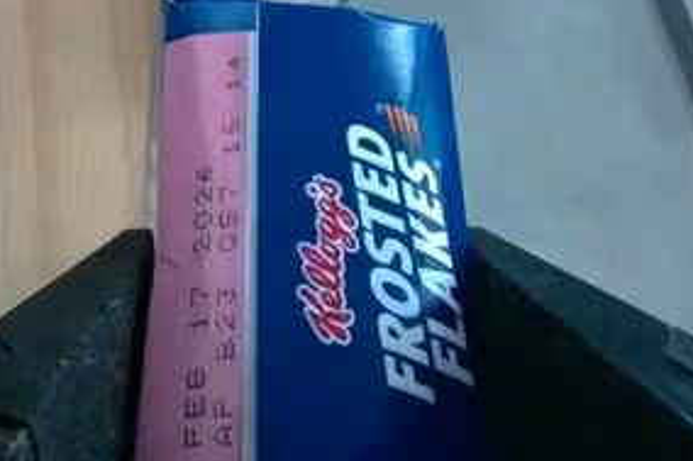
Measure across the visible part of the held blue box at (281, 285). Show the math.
Actual size ~ 3.6 cm
Endpoints: (152, 285), (462, 285)
Apparent size = 462 - 152 = 310 px
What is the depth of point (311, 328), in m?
0.087
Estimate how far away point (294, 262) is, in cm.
9.0
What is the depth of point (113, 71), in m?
0.245
